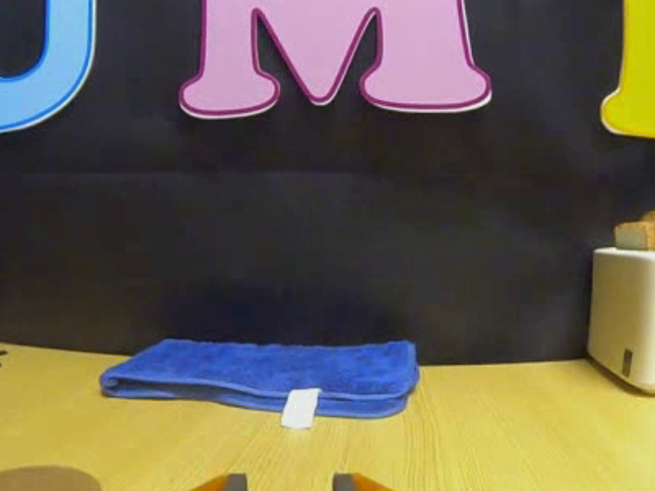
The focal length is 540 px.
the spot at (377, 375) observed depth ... 0.568m
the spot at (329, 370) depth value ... 0.593m
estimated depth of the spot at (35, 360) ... 0.662m
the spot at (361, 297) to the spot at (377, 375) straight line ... 0.144m
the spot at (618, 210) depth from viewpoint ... 0.634m
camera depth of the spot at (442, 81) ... 0.601m
